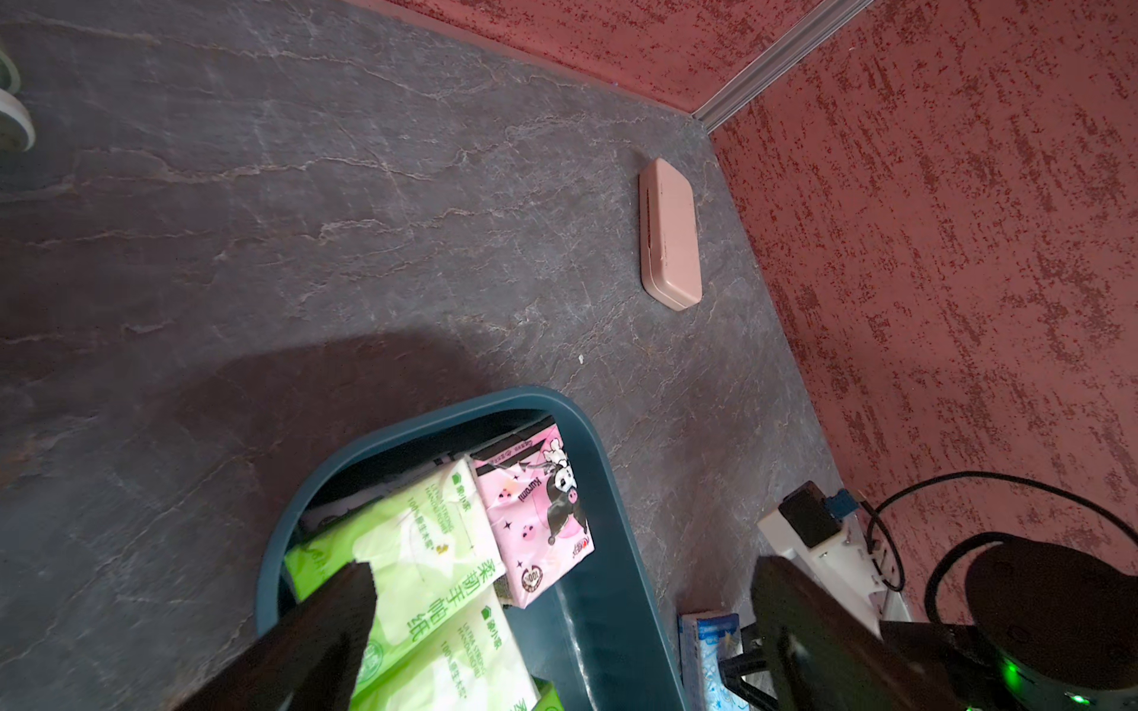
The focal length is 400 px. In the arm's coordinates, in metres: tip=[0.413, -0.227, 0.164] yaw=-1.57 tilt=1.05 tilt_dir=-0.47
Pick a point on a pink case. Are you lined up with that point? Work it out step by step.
Pink case: pixel (670, 277)
Where the gripper would land if lowered vertically: (423, 563)
Error right in the picture ~ 0.229 m
Error up in the picture ~ 0.236 m
Picture right, in the arm's axes = (cos(yaw), sin(yaw)) = (cos(-1.57), sin(-1.57)) = (0.001, -1.000)
Picture up, in the arm's axes = (-sin(yaw), cos(yaw)) = (1.000, 0.001)
Move = error right * picture right + error up * picture up = 0.229 * (0.001, -1.000) + 0.236 * (1.000, 0.001) = (0.236, -0.229) m
New position = tip + move = (0.413, -0.227) + (0.236, -0.229) = (0.649, -0.456) m
Distance to move = sqrt(0.236**2 + (-0.229)**2) = 0.329 m
Lined up (within 0.02 m)? 0.329 >= 0.02, so no
